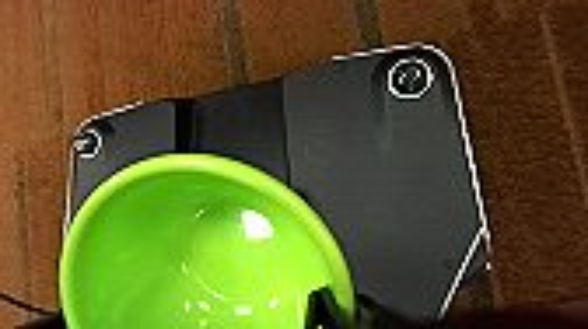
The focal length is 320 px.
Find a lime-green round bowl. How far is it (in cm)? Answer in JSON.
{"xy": [201, 250], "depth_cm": 16.1}
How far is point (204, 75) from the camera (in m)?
0.813
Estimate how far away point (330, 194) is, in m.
0.434
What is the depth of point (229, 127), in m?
0.536
